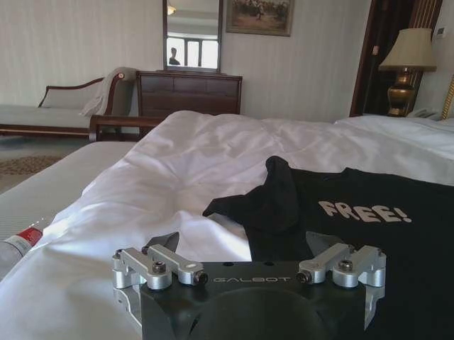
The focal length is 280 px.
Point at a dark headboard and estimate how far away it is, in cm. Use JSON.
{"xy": [166, 92], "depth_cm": 308.4}
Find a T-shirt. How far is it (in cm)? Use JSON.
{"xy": [399, 215], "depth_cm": 51.2}
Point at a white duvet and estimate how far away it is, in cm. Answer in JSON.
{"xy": [197, 159], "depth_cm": 76.2}
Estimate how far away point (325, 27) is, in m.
3.435
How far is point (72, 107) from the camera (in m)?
3.373
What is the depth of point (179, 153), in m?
0.764
